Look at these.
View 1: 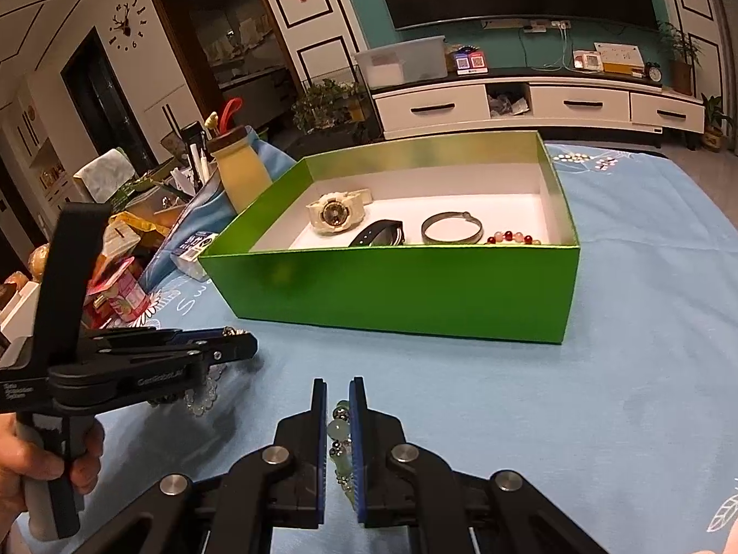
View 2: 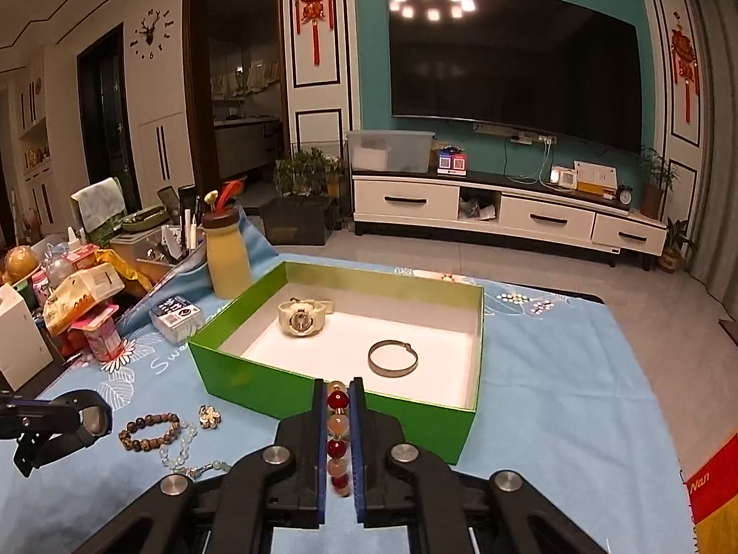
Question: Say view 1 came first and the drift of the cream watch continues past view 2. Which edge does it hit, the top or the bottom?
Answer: the bottom

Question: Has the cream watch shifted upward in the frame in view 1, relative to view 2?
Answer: yes

